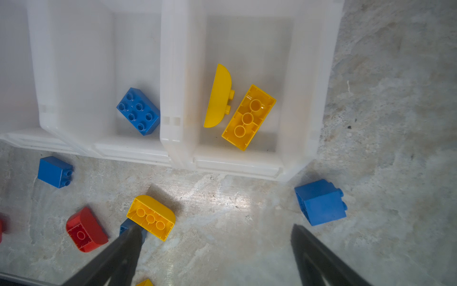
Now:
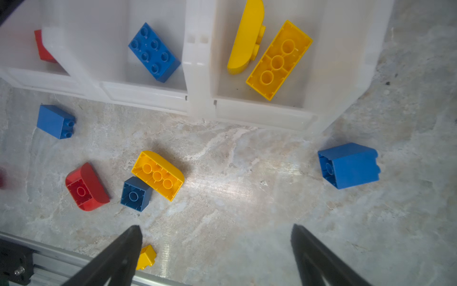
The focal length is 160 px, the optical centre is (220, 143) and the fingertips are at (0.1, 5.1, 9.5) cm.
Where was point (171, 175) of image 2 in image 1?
[163, 217]
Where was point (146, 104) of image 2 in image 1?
[135, 159]
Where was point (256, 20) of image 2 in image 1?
[226, 86]
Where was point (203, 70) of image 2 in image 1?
[178, 143]
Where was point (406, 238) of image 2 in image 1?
[381, 261]
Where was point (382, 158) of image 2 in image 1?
[351, 191]
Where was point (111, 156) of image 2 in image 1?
[108, 199]
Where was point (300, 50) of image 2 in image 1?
[266, 108]
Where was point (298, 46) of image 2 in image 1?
[264, 105]
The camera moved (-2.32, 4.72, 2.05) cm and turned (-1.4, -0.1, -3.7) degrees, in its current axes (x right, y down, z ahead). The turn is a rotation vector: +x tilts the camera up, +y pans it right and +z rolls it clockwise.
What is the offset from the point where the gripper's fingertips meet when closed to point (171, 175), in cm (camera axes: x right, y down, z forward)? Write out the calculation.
Same point in image 1: (163, 217)
Lens distortion: small, but non-square pixels can throw off triangulation
Estimated depth ≈ 19.9 cm
Right of the camera ≈ -6.0 cm
Down from the camera ≈ 3.7 cm
From the fingertips = (right, down, depth) − fingertips = (-6.0, 3.7, 19.9) − (0.1, 5.1, 9.5) = (-6.1, -1.4, 10.4) cm
Between the fingers? no
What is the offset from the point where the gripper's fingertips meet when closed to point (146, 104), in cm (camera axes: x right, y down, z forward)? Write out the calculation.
Same point in image 1: (135, 159)
Lens distortion: small, but non-square pixels can throw off triangulation
Estimated depth ≈ 17.6 cm
Right of the camera ≈ -8.0 cm
Down from the camera ≈ -3.9 cm
From the fingertips = (right, down, depth) − fingertips = (-8.0, -3.9, 17.6) − (0.1, 5.1, 9.5) = (-8.1, -9.0, 8.1) cm
Between the fingers? no
